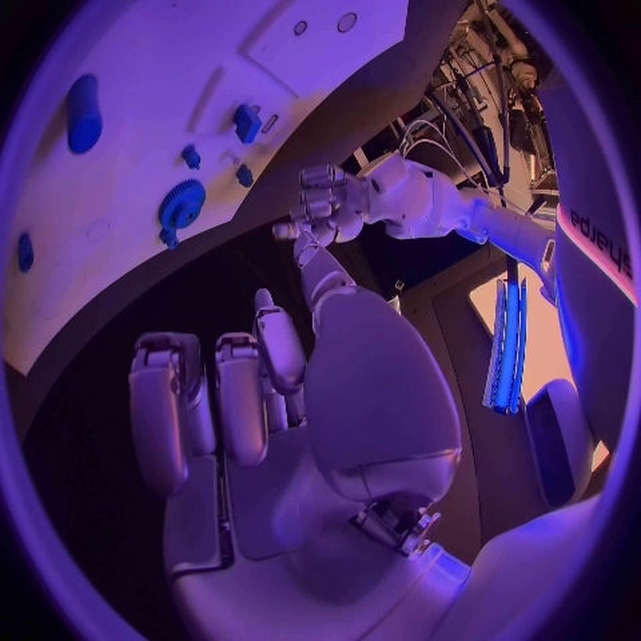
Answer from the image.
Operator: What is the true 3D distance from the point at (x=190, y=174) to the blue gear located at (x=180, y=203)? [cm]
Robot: roughly 2.8 centimeters
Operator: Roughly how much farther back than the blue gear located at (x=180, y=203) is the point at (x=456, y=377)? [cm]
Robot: roughly 130.4 centimeters
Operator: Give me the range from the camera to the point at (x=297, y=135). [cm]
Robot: roughly 23.2 centimeters
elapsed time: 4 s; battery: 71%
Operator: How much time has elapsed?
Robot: 4 seconds
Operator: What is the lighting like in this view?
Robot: The scene is dim, with a strong purple-blue tint.
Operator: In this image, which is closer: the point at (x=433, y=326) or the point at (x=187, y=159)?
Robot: the point at (x=187, y=159)
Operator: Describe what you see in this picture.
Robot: A wide round view shows my robotic hand in the foreground, another robotic hand and arm behind it, and a pale surface with several blue parts on it, including a gear.
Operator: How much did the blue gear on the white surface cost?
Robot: I can't tell its price from the picture.
